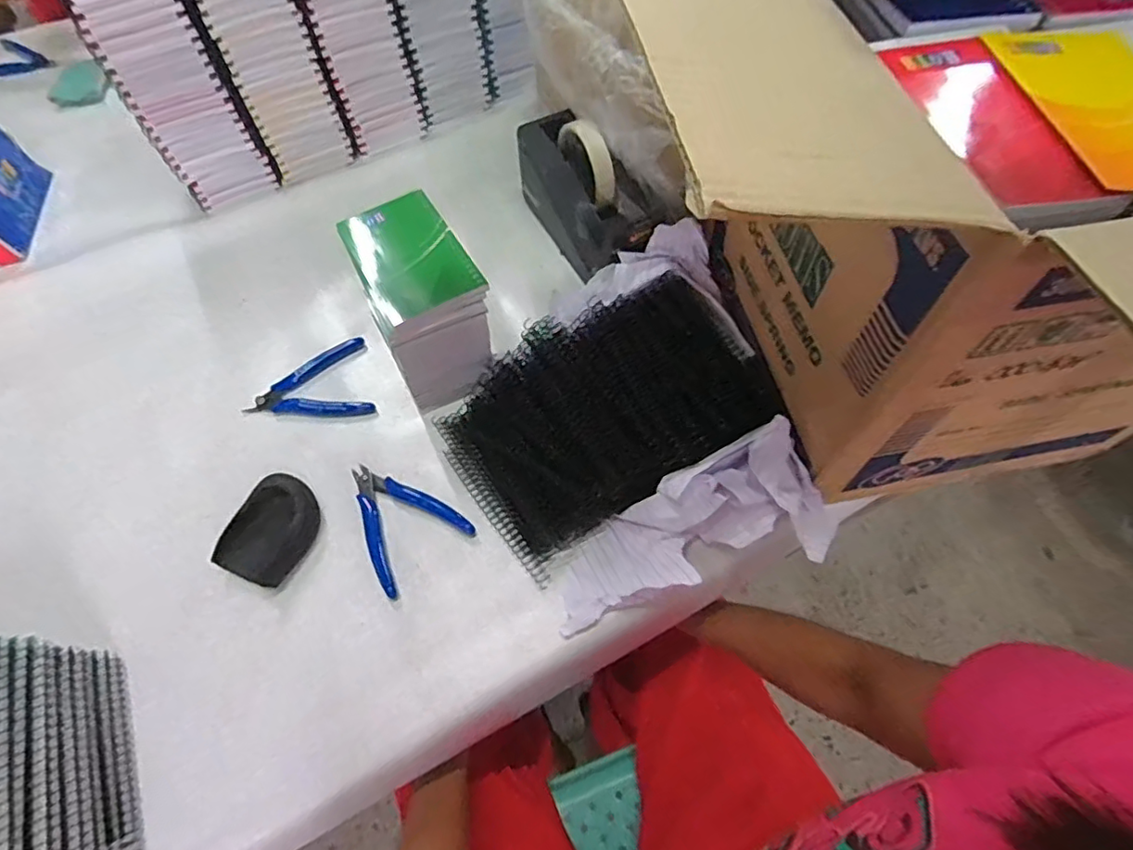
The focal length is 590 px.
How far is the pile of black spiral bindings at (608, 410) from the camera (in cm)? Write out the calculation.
Edges: (473, 500), (724, 320)
Real size ≈ 27.0 cm
Size in the image = sqrt((724 - 473)^2 + (500 - 320)^2) = 309 px
Depth = focal length * real size / size in the image = 590 * 27.0 / 309 = 51.6 cm
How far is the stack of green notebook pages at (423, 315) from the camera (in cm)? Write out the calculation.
Edges: (380, 204), (471, 390)
Real size ≈ 18.9 cm
Size in the image = sqrt((471 - 380)^2 + (390 - 204)^2) = 207 px
Depth = focal length * real size / size in the image = 590 * 18.9 / 207 = 53.9 cm
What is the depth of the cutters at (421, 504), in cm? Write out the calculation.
Edges: (360, 466), (397, 600)
Real size ≈ 11.6 cm
Size in the image = sqrt((397 - 360)^2 + (600 - 466)^2) = 139 px
Depth = focal length * real size / size in the image = 590 * 11.6 / 139 = 49.2 cm
